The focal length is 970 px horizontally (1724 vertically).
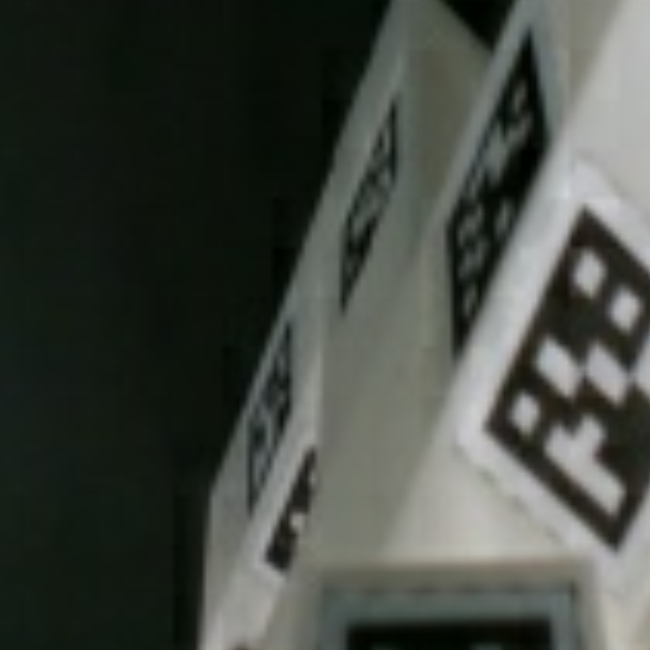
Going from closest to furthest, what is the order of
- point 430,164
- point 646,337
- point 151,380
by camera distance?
point 646,337, point 430,164, point 151,380

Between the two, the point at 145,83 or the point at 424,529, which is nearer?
the point at 424,529

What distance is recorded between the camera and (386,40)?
7.77 inches

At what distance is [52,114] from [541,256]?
140 mm

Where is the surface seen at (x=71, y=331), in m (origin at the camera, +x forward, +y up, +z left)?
(0.232, -0.001, 0.059)

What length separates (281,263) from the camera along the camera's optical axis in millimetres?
223

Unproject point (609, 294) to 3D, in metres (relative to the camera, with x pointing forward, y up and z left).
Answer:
(0.106, 0.002, -0.031)

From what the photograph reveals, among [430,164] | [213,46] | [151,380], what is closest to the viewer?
[430,164]

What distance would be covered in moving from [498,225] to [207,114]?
111mm

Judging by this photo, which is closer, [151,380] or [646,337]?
[646,337]

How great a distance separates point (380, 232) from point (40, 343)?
0.104 m

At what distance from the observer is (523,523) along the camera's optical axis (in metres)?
0.116

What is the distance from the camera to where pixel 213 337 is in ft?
0.755

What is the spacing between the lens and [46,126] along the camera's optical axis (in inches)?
8.54

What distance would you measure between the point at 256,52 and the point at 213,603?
0.226ft

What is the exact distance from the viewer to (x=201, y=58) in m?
0.210

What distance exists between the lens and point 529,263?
106 mm

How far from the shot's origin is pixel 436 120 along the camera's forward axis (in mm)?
174

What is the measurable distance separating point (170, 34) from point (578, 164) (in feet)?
0.409

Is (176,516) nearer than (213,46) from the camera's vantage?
No

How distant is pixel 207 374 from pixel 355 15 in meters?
0.062

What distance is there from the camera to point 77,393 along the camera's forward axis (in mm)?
238

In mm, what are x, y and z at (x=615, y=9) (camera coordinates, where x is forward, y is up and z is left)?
(98, 18, -30)
